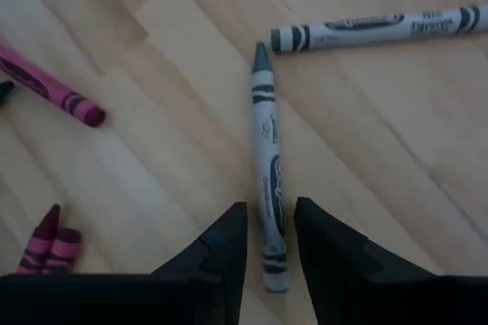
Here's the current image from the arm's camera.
To check whether a tray fits between them, you run a ruler from the magenta crayon located at (27, 77) toward the grey crayon located at (267, 154). Which way in the picture does it point, right or left?
Options: right | left

right

In the picture, if the magenta crayon located at (27, 77) slid a little to the left, would the sideways gap between the magenta crayon located at (27, 77) and the grey crayon located at (267, 154) widen?
Options: yes | no

yes

